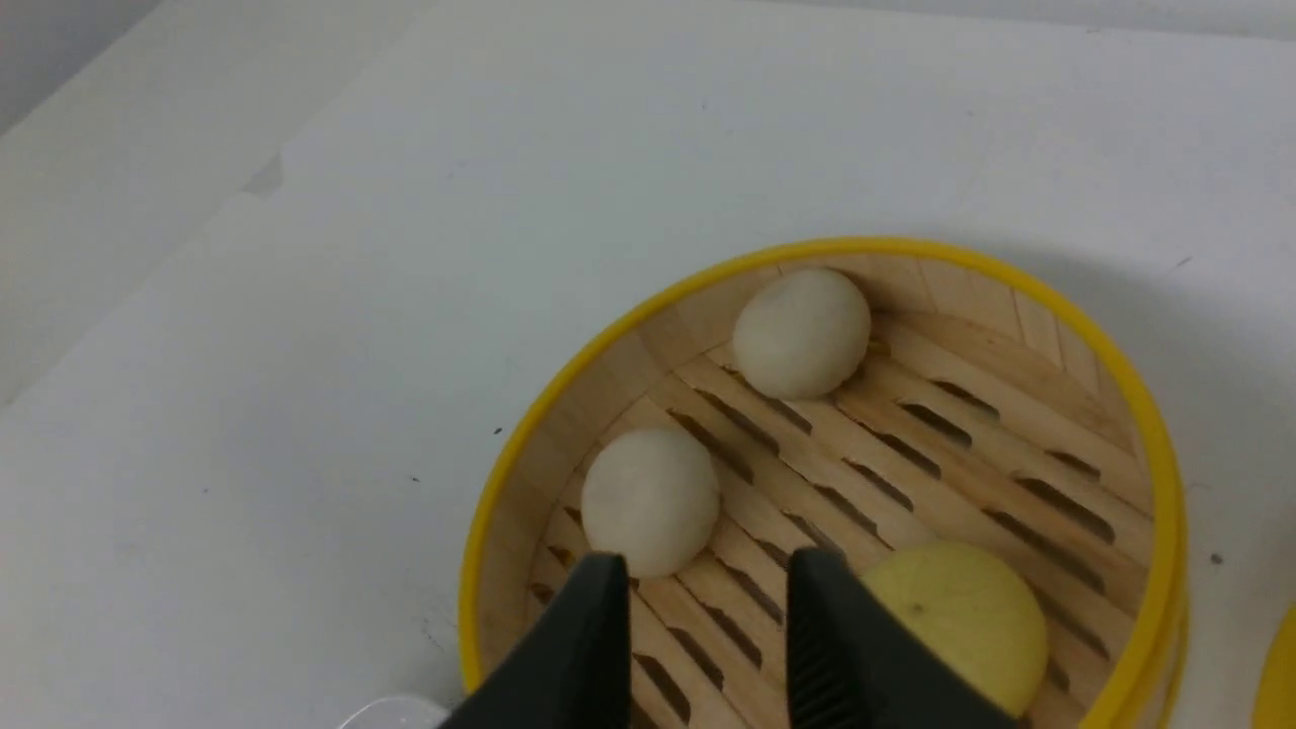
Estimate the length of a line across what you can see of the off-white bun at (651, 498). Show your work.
Physical span ≈ 4.9 cm
Edge pixels: (594, 459), (709, 538)
Span in the image = √((709 − 594)² + (538 − 459)²) = 140 px
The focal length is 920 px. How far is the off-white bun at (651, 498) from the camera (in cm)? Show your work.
Distance = focal length × physical span ÷ span in the image = 920 × 4.9 ÷ 140 = 32.2 cm
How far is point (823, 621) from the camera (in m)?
0.095
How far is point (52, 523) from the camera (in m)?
0.562
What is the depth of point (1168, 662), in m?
0.229
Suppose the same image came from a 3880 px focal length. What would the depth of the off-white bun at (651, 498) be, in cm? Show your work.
Distance = focal length × physical span ÷ span in the image = 3880 × 4.9 ÷ 140 = 135.8 cm
